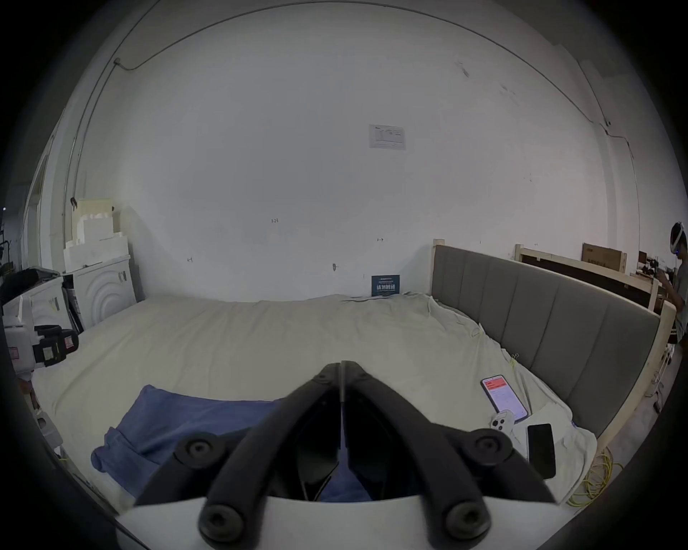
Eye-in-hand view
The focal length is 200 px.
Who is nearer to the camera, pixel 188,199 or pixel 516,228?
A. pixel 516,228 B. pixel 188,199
B. pixel 188,199
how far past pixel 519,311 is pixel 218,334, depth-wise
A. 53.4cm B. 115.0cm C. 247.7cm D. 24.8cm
D. 24.8cm
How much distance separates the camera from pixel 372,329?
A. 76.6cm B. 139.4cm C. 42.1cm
A. 76.6cm
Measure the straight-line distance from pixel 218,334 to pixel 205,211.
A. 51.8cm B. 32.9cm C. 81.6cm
C. 81.6cm
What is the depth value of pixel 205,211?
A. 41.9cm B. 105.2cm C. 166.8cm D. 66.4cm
B. 105.2cm
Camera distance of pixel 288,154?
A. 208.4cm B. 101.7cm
B. 101.7cm
